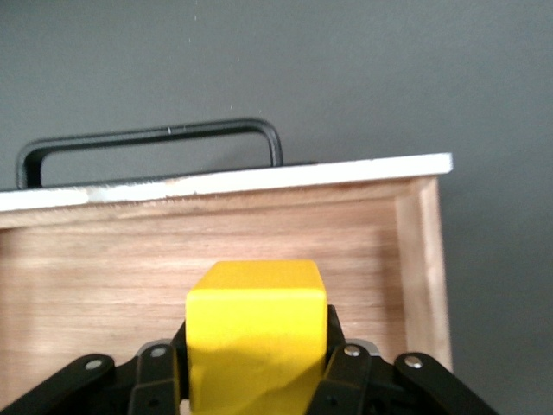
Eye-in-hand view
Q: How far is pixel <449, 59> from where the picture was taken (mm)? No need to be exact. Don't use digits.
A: Three hundred twenty-eight millimetres
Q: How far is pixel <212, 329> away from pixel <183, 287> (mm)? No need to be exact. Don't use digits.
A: One hundred thirty-three millimetres
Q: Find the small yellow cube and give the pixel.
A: <257, 337>
